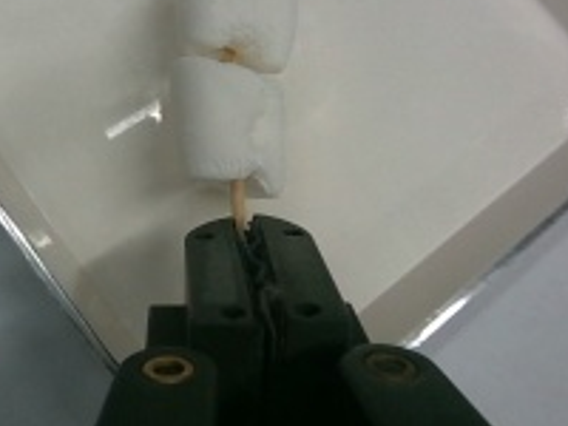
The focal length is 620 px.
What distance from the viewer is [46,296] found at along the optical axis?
11.4cm

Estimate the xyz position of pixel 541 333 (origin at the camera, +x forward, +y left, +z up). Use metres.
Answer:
(0.144, -0.055, -0.027)

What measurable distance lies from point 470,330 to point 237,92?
77 mm

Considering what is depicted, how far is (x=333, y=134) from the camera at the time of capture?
14.3cm

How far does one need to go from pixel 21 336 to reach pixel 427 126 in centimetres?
10.2

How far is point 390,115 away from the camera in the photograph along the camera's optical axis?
5.88 inches

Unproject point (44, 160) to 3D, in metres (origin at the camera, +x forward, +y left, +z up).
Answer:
(0.121, 0.049, 0.011)

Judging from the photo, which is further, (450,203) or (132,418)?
(450,203)

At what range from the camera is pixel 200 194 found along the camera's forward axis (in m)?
0.128

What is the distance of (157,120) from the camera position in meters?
0.131

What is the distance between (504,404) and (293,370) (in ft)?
0.260

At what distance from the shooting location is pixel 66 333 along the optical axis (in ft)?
0.370

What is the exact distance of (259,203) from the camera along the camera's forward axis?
127mm

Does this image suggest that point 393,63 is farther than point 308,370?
Yes

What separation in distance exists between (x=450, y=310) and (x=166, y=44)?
0.086 m

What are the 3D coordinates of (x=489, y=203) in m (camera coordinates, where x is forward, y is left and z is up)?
(0.149, -0.046, 0.002)

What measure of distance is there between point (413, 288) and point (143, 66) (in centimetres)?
7.6

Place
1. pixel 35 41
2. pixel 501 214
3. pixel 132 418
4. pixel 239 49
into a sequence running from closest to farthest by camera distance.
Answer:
pixel 132 418, pixel 239 49, pixel 35 41, pixel 501 214

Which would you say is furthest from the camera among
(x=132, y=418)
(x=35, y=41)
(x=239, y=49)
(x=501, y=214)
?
(x=501, y=214)

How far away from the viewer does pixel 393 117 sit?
0.149 meters

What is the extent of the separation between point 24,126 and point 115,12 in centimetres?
3.5

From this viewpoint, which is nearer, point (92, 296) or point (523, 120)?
point (92, 296)

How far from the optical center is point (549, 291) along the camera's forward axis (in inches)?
5.85
